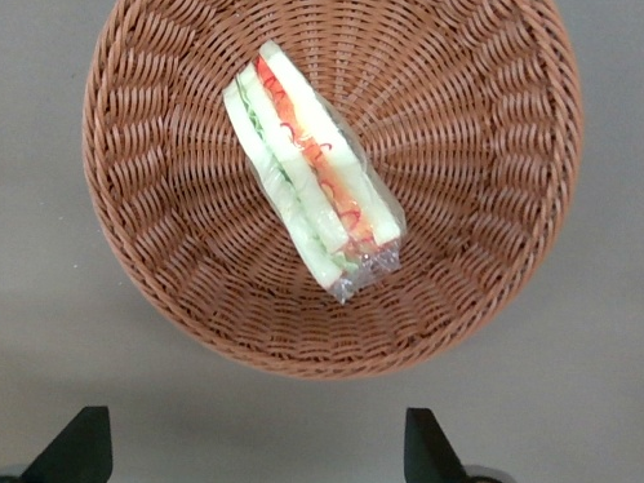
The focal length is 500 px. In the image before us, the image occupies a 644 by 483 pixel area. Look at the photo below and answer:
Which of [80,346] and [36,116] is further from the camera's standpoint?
[80,346]

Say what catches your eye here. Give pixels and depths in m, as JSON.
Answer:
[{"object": "basket", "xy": [192, 300], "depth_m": 0.336}]

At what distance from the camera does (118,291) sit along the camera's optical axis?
382mm

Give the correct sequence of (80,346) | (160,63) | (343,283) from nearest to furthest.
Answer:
(343,283)
(160,63)
(80,346)

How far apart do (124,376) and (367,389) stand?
0.201 metres

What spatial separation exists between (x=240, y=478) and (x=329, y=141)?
1.080 ft

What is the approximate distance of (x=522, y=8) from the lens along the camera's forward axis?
266 mm

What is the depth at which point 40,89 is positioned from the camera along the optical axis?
13.25 inches

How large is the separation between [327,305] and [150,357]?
0.154 metres

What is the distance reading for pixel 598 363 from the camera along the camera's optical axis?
0.399 metres

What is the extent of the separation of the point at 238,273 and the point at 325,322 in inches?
2.89

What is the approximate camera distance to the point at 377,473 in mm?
434

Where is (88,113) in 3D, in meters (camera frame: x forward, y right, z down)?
(0.287, -0.137, -0.075)

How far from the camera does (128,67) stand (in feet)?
0.947

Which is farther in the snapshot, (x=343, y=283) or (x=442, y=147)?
(x=442, y=147)

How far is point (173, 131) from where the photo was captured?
332 mm

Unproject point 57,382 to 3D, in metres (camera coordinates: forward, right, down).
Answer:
(0.409, -0.224, 0.120)

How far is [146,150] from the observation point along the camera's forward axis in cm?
32.5
